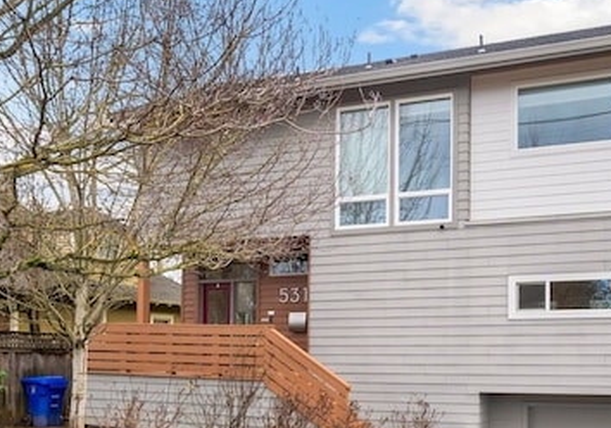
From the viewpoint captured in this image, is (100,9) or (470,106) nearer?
(100,9)

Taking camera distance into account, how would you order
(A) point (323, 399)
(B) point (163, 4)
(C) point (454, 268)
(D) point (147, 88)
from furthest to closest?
(C) point (454, 268), (A) point (323, 399), (B) point (163, 4), (D) point (147, 88)

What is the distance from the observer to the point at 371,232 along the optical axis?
473 inches

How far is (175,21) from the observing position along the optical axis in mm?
7465

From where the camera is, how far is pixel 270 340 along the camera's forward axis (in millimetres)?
11177

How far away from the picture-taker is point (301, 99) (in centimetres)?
990

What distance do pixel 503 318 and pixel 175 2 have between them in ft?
21.1

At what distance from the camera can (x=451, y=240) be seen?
1147 cm

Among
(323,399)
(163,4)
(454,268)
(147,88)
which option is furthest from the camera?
(454,268)

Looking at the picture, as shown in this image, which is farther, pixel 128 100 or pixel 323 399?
pixel 323 399

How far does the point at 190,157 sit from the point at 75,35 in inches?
119

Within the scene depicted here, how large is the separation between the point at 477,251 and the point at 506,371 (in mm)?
1826

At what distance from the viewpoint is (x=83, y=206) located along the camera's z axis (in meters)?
9.19

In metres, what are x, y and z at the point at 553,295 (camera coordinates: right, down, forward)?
(3.56, 1.18, 10.79)

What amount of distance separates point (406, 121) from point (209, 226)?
15.1 ft

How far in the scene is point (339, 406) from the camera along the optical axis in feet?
34.2

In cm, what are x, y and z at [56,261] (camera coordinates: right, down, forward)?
(-174, 34, 533)

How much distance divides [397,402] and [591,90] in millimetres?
5393

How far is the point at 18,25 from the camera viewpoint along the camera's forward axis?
471 centimetres

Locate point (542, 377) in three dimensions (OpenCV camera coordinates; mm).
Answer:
(3401, 2335, 10675)

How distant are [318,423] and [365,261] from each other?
3.86m

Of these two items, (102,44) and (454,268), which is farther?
(454,268)

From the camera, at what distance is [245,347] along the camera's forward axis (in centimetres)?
1138
